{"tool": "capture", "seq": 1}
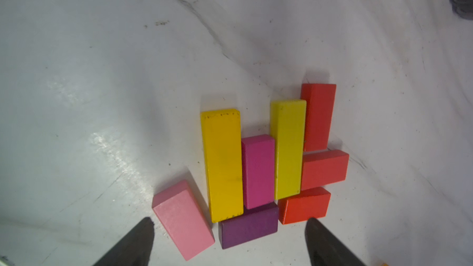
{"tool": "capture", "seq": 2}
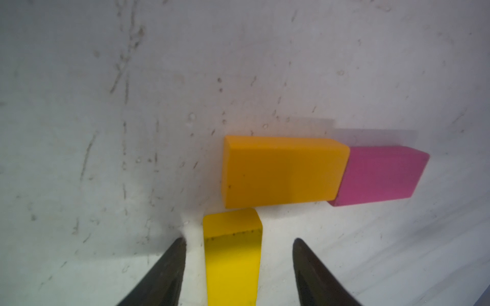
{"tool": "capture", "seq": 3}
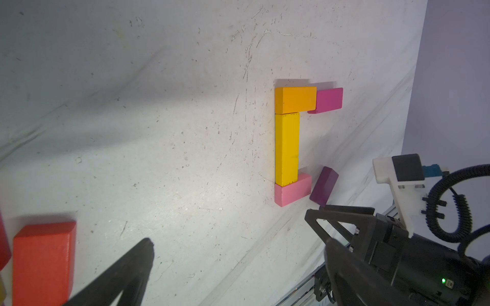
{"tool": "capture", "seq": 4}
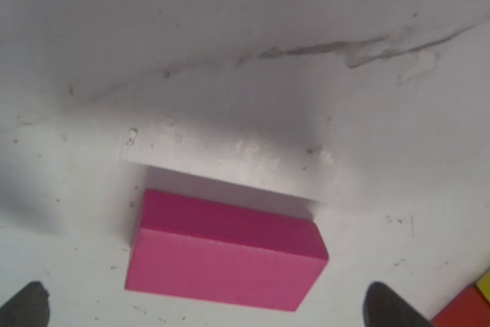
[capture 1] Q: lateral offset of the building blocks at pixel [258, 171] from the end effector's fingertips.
right 2.3 centimeters

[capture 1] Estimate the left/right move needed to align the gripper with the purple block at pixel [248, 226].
right 1.6 centimeters

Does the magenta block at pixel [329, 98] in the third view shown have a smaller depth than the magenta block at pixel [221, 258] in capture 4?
no

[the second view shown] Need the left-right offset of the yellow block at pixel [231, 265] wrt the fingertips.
left 0.5 centimeters

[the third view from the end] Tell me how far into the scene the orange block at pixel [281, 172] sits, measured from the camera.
7.8 centimeters

